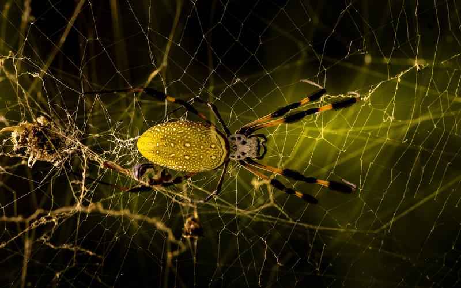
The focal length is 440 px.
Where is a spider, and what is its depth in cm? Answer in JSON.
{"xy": [224, 145], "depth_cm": 11.4}
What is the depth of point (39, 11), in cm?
13.5
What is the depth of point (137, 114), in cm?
14.5
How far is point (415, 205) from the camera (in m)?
0.169
